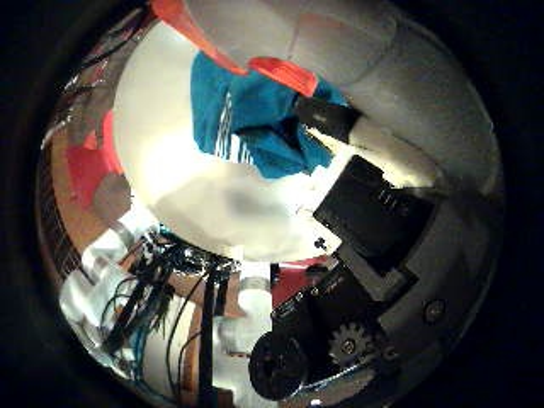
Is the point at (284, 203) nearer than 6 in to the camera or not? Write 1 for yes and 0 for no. 0
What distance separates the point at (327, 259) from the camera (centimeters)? around 101.0 cm
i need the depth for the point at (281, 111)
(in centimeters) around 12.3 cm
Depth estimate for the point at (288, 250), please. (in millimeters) around 369 mm
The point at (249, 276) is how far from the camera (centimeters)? around 35.6 cm
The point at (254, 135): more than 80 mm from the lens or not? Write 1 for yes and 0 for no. 1
